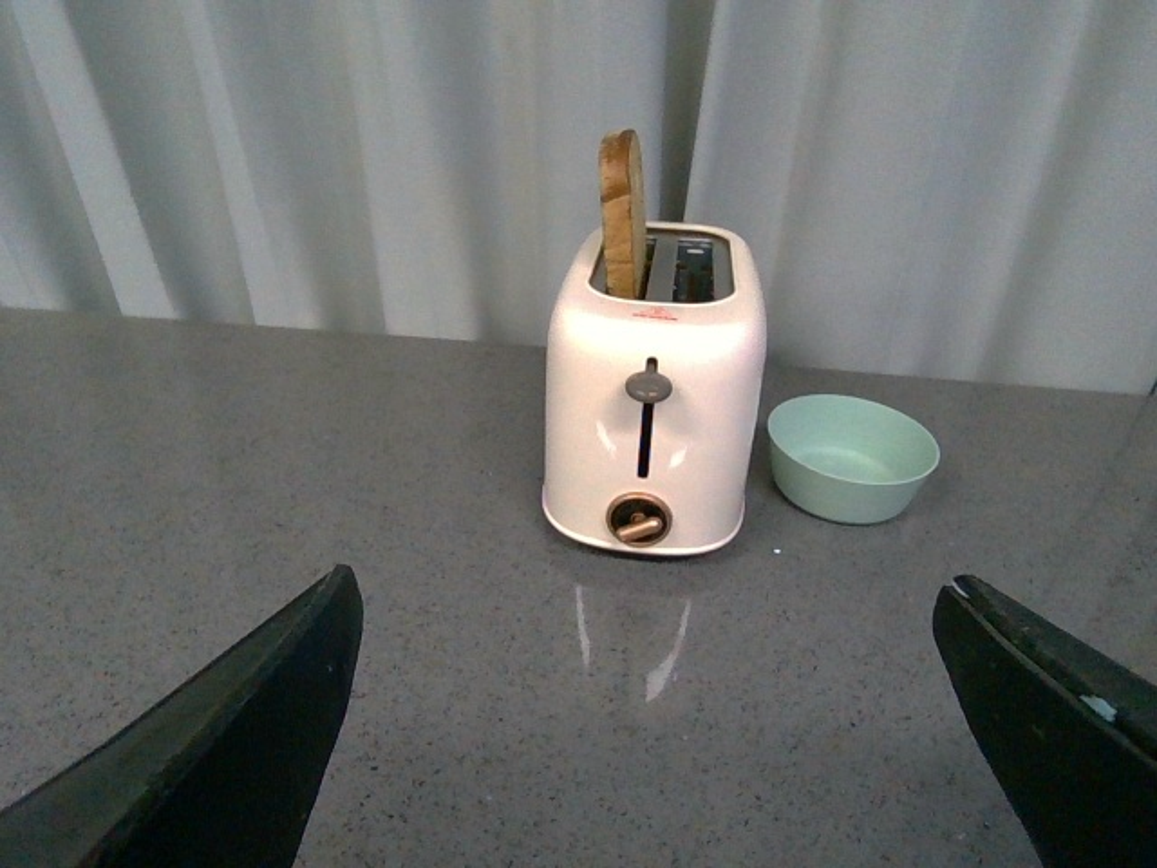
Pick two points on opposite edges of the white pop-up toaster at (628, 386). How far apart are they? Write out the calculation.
Actual size ≈ 12.0 cm
Edge pixels: (546, 383), (759, 393)
Apparent size = √((759 - 546)² + (393 - 383)²) = 213 px
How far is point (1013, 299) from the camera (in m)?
0.665
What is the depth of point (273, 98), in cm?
65.3
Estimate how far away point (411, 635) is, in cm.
40.8
